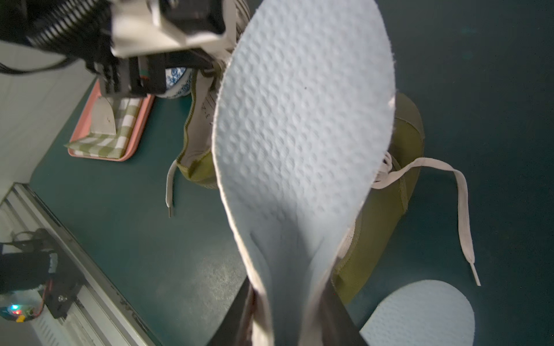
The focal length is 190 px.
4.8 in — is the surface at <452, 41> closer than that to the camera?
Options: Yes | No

No

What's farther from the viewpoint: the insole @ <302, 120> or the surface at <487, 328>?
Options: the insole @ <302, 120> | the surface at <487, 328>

the surface at <487, 328>

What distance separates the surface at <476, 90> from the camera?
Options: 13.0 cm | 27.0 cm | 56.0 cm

27.0 cm

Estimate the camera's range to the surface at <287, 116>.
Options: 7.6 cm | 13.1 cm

7.6 cm

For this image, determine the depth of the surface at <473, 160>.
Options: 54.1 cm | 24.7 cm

24.7 cm

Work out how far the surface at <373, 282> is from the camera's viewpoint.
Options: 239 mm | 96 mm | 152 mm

239 mm

